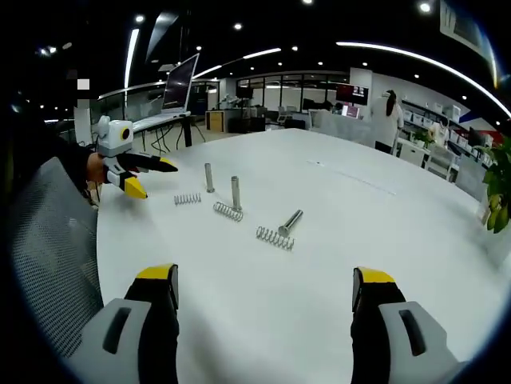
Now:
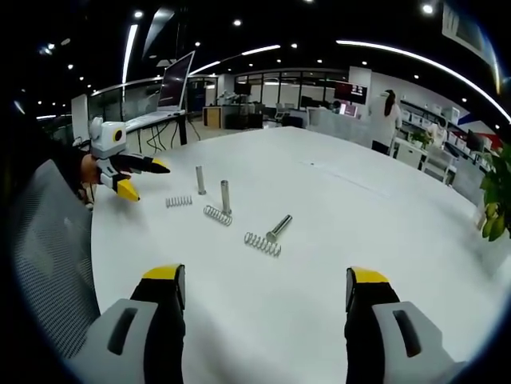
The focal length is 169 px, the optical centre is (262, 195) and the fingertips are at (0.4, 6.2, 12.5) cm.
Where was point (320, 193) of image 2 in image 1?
[327, 190]
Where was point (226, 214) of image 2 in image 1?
[236, 210]
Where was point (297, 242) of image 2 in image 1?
[309, 236]
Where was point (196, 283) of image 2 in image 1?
[198, 280]
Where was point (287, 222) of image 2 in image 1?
[298, 216]
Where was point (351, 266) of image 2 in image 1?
[358, 266]
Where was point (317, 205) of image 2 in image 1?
[325, 201]
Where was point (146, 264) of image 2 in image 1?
[148, 262]
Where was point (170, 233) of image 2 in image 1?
[179, 229]
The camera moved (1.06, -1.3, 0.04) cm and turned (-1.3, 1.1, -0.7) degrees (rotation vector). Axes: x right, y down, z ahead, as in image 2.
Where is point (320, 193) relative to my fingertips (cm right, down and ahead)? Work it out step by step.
Same point in image 1: (327, 190)
Lens distortion: small
With the camera's turn undone = (327, 190) rotated by (1.3, -1.1, 0.7) degrees = (323, 187)
Parallax in y = 187 - 193 = -6 px, too small to triangulate
Estimated depth ~ 35.4 cm
Right of the camera ~ 12.7 cm
Down from the camera ~ -0.5 cm
Offset = (right, down, depth) - fingertips = (12.7, -0.5, 35.4) - (0.4, 6.2, 12.5) = (12.3, -6.7, 22.9) cm
Between the fingers? no
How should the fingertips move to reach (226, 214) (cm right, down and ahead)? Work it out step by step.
Same point in image 1: (236, 210)
Lens distortion: small
With the camera's turn undone = (236, 210) rotated by (1.3, -1.1, 0.7) degrees = (233, 206)
Parallax in y = 206 - 214 = -8 px, too small to triangulate
Estimated depth ~ 27.4 cm
Right of the camera = (x - centre x) * depth / focal length = (226 - 262) * 27.4 / 169 = -5.8 cm
Down from the camera = (y - centre y) * depth / focal length = (214 - 195) * 27.4 / 169 = 3.1 cm
Offset = (right, down, depth) - fingertips = (-5.8, 3.1, 27.4) - (0.4, 6.2, 12.5) = (-6.2, -3.1, 14.9) cm
Between the fingers? no
